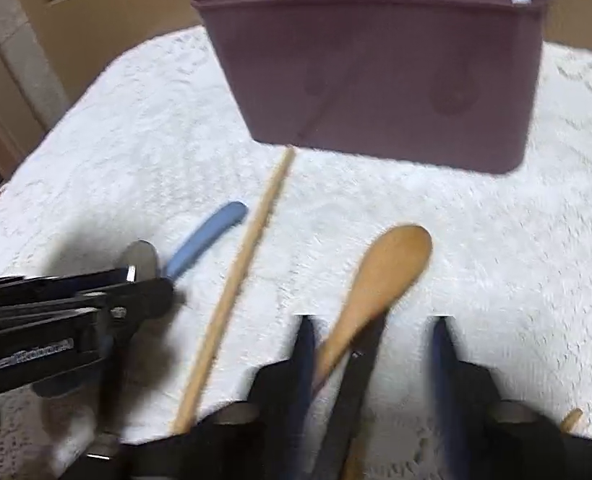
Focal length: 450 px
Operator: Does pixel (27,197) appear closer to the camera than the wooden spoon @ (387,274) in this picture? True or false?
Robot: False
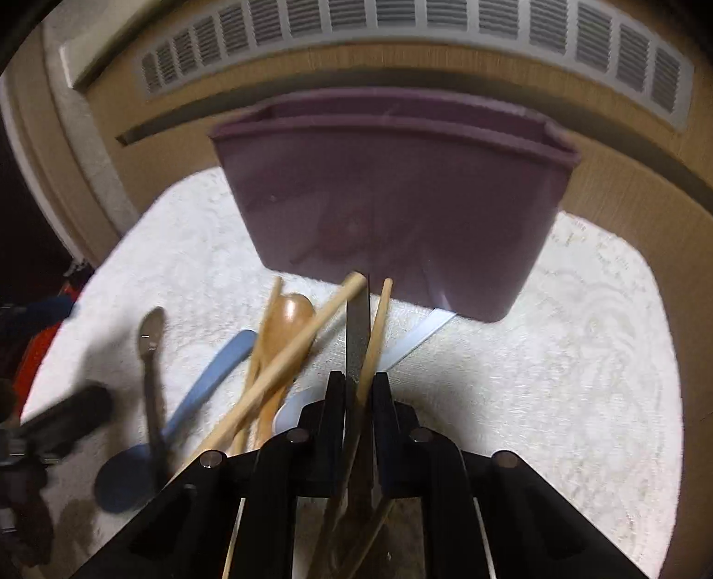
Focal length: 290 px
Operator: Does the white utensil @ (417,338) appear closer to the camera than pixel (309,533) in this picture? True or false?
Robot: False
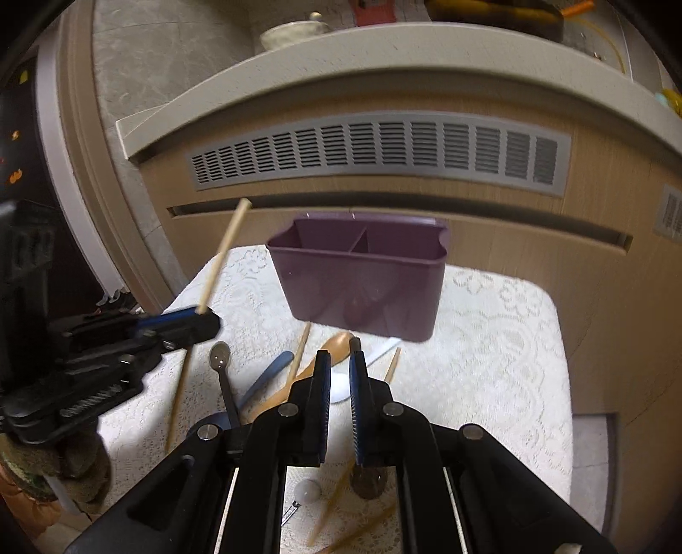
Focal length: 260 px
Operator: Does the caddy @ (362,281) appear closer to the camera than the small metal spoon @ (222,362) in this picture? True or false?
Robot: True
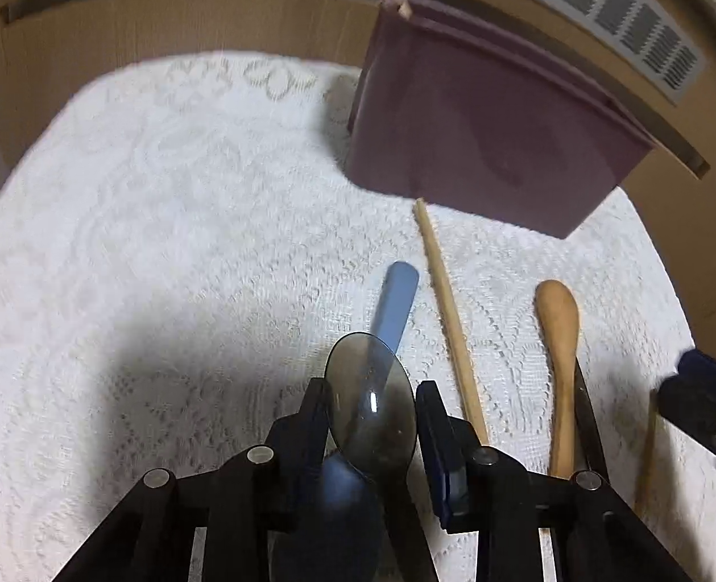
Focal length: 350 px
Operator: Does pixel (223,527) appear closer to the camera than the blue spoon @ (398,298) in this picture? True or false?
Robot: True
